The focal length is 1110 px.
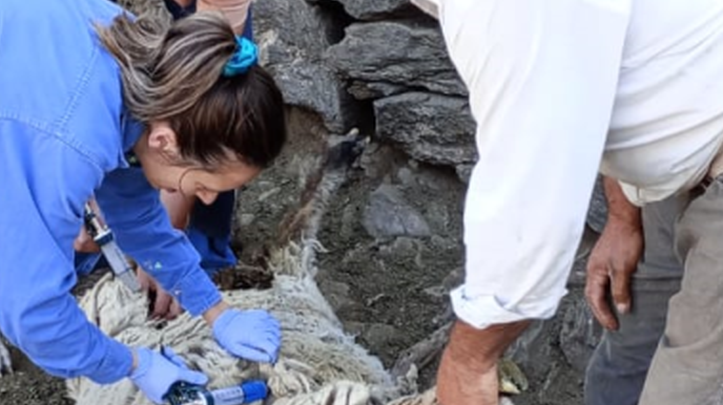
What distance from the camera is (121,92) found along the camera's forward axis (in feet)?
8.03

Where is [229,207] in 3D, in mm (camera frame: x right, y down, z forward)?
(-499, 18, 4183)

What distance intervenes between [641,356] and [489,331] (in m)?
0.91

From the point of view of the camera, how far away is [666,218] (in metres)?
2.72

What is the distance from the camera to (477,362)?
2.40m

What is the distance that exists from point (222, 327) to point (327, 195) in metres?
1.12

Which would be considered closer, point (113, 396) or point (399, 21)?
point (113, 396)

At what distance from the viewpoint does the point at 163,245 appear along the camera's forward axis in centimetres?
317

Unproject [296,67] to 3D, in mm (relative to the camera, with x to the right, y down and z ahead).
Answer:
(-298, -611, 5078)

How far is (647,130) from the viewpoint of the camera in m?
2.19

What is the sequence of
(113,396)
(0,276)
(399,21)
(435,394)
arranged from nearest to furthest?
(0,276)
(435,394)
(113,396)
(399,21)

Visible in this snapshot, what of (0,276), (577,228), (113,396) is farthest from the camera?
(113,396)

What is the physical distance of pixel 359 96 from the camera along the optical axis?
5.06 m

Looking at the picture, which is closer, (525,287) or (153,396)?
(525,287)

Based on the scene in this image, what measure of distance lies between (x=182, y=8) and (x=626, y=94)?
220 cm

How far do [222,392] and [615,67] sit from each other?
1.75m

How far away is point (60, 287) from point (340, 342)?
1468 millimetres

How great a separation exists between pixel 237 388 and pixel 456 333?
115 centimetres

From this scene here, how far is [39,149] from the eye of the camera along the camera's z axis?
7.63 ft

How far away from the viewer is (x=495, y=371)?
2435 mm

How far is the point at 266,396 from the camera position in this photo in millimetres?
3381

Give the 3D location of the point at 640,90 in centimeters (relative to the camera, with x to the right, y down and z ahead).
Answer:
(52, -21, 211)

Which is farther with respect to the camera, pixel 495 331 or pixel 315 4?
pixel 315 4
